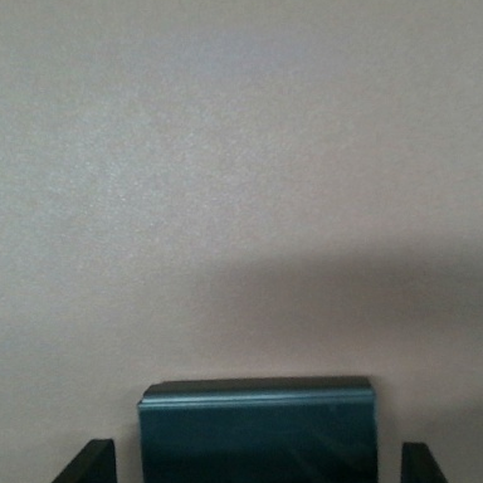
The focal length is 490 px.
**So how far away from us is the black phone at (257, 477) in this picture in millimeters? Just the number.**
147

